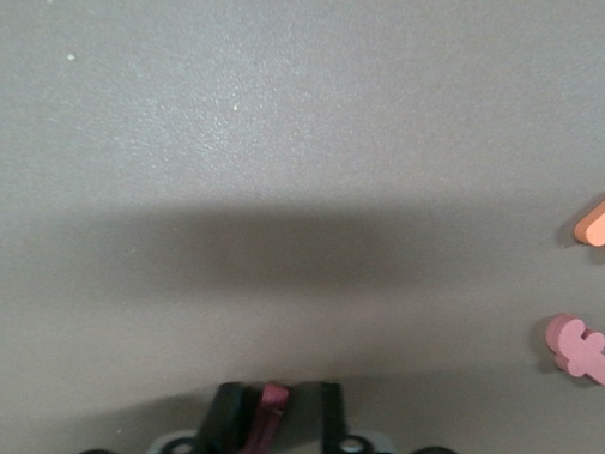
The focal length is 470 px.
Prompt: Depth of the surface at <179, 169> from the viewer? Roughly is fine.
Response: Looks like 15 cm.

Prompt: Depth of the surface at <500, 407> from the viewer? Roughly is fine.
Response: Looks like 16 cm.

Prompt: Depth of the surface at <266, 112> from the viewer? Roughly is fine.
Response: Looks like 15 cm.

